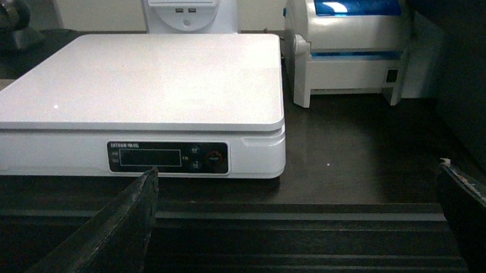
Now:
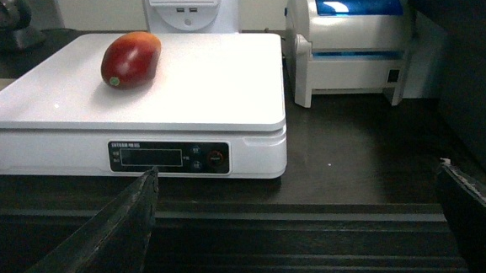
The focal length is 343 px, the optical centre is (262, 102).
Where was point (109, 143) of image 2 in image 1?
[108, 143]
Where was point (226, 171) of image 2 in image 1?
[225, 171]
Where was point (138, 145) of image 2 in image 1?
[137, 145]
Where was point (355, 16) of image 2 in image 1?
[354, 16]
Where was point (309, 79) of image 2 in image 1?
[308, 79]
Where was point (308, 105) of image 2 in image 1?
[307, 105]
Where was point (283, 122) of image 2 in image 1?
[282, 122]
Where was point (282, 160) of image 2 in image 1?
[281, 160]
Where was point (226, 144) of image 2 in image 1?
[224, 144]
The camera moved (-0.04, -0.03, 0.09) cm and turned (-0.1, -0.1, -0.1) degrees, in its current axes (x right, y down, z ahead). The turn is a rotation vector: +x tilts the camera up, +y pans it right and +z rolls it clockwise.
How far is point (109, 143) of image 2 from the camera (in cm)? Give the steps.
Match in image 1: (108, 143)
Lens distortion: small
Without the rotation = (108, 143) rotated by (0.1, 0.1, 0.1) degrees = (109, 142)
Parallax in y = 142 - 143 = -1 px, too small to triangulate
Estimated depth: about 36.1 cm
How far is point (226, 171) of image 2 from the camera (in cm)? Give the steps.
Match in image 1: (225, 171)
Lens distortion: small
Without the rotation = (225, 171) rotated by (0.1, 0.1, 0.1) degrees = (225, 170)
Parallax in x = 225 - 226 = -1 px, too small to triangulate
Estimated depth: about 37.2 cm
